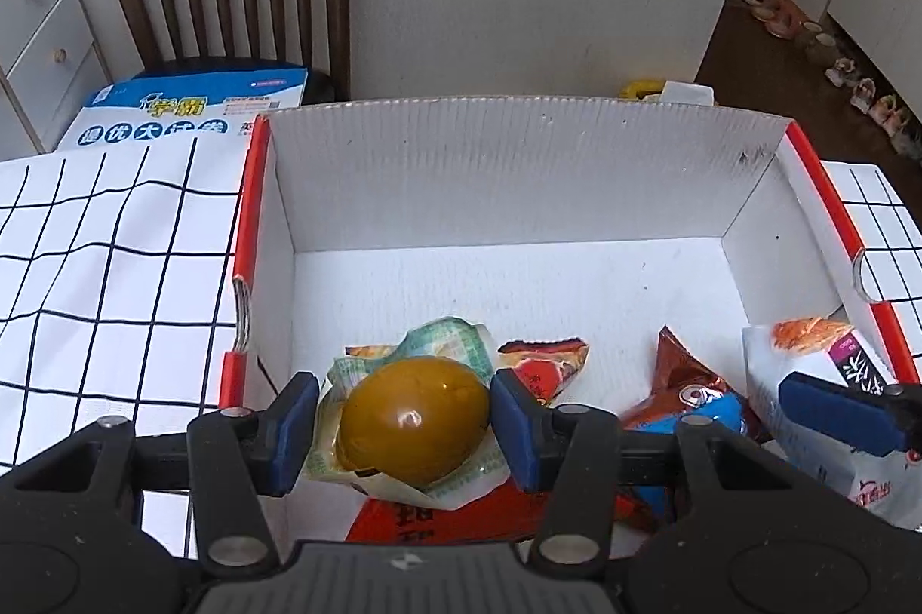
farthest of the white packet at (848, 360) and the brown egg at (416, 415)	the white packet
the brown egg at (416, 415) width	3.6 cm
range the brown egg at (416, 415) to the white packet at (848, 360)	18.3 cm
